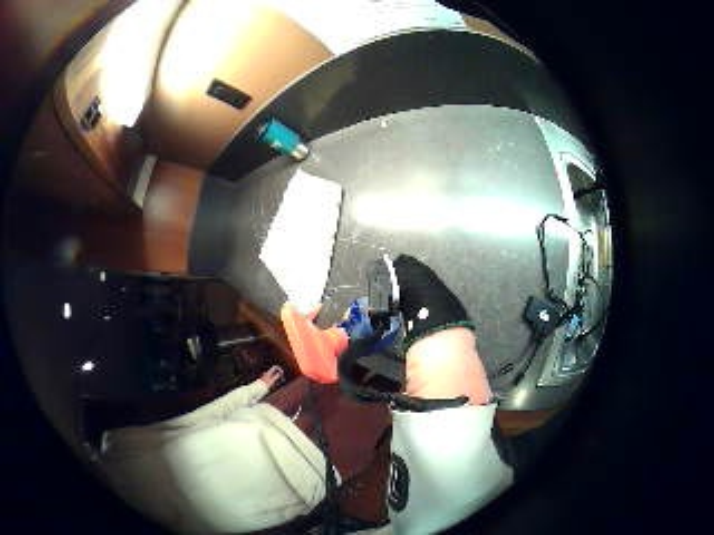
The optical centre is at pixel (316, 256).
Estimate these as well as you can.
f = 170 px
greater camera distance (the spot at pixel x=219, y=230, the spot at pixel x=253, y=105)	the spot at pixel x=219, y=230
the spot at pixel x=222, y=244 / the spot at pixel x=253, y=105 distance	87.3 cm
the spot at pixel x=329, y=183 distance from viewpoint	43.6 cm
Euclidean the spot at pixel x=329, y=183–the spot at pixel x=239, y=237	61.6 cm
the spot at pixel x=239, y=237 depth value	86.1 cm
the spot at pixel x=445, y=146 range from camera	25.5 cm
z offset the spot at pixel x=222, y=244 from the spot at pixel x=346, y=179	62.6 cm
